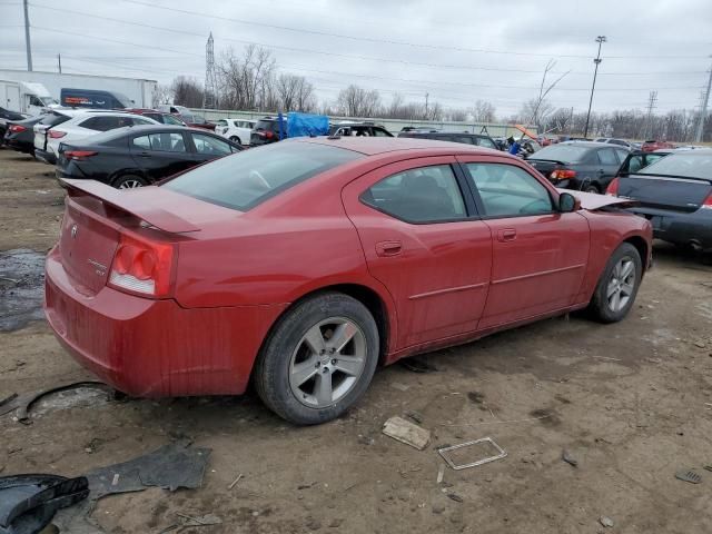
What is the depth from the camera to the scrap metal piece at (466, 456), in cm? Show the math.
Edge pixels: (444, 461), (501, 447)
Actual span parallel to the image plane ≈ 30.8 cm
Apparent span = √((501 − 444)² + (461 − 447)²) = 59 px
Focal length ≈ 580 px
Depth = focal length × actual span ÷ apparent span = 580 × 30.8 ÷ 59 = 302.8 cm
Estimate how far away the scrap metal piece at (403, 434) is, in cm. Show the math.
Edge pixels: (384, 422), (428, 442)
Actual span parallel to the image plane ≈ 26.4 cm
Apparent span = √((428 − 384)² + (442 − 422)²) = 48 px
Depth = focal length × actual span ÷ apparent span = 580 × 26.4 ÷ 48 = 319.0 cm
